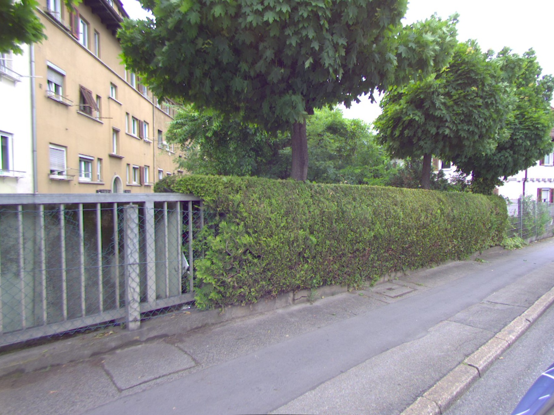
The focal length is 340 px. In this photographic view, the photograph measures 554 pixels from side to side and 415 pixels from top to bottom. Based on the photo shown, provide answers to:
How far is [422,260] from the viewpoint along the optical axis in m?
6.85

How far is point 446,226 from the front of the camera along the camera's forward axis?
284 inches

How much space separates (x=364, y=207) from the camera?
529 cm

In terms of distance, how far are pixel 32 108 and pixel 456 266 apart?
45.4 ft

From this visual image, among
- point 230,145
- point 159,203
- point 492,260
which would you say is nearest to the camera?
point 159,203

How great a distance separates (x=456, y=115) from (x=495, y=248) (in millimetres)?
5419

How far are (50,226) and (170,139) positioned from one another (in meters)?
10.3

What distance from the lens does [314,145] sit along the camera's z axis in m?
13.1

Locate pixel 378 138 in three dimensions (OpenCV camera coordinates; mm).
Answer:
(2504, -1633, 8399)

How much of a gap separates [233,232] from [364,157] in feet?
35.7

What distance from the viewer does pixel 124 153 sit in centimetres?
2003

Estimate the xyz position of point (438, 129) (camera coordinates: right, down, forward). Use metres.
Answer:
(3.37, -1.56, 7.15)

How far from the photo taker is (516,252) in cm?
991

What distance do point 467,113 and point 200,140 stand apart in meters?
7.95

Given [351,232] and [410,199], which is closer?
[351,232]

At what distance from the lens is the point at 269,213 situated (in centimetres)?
399

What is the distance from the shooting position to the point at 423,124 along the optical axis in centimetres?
696

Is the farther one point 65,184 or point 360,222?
point 65,184

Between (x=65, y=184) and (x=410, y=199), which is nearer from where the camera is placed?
(x=410, y=199)

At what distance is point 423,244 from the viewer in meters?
6.69

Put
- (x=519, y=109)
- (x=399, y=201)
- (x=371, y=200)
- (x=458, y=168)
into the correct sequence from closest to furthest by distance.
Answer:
(x=371, y=200) < (x=399, y=201) < (x=519, y=109) < (x=458, y=168)

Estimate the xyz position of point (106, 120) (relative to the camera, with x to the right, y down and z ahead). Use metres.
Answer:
(-8.75, -4.30, 17.59)

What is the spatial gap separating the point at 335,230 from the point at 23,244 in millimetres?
3519
